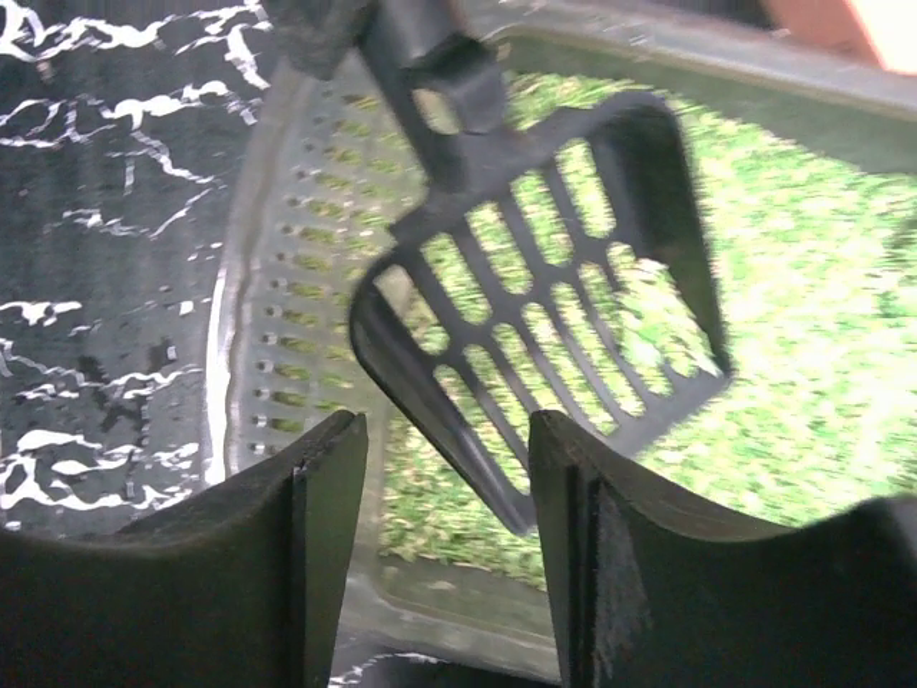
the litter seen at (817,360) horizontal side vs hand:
right
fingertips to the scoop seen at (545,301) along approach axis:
0.03 meters
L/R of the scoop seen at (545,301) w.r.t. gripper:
right
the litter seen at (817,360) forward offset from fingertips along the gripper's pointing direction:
0.08 meters
